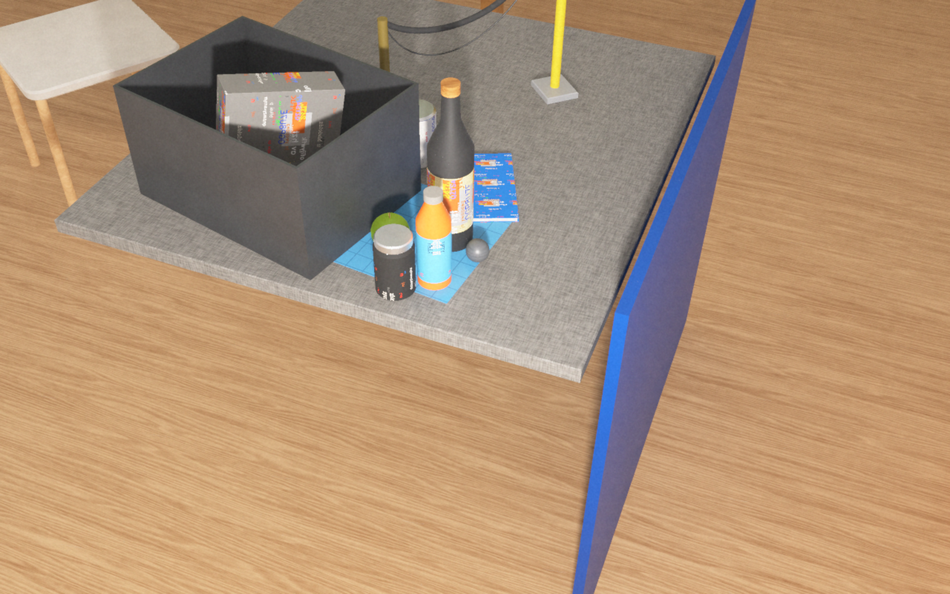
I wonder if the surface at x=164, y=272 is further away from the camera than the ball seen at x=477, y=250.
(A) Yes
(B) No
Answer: (A)
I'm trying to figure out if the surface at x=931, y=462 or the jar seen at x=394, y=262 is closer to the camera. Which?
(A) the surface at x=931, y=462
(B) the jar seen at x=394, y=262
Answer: (B)
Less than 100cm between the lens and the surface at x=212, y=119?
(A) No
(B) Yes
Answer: (A)
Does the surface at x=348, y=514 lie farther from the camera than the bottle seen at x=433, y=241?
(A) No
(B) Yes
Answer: (B)
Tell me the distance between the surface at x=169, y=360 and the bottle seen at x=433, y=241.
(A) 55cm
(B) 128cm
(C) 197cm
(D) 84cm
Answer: (B)
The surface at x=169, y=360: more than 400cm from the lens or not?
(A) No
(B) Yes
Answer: (A)
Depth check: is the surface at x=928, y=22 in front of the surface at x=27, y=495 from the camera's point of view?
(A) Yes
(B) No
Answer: (B)
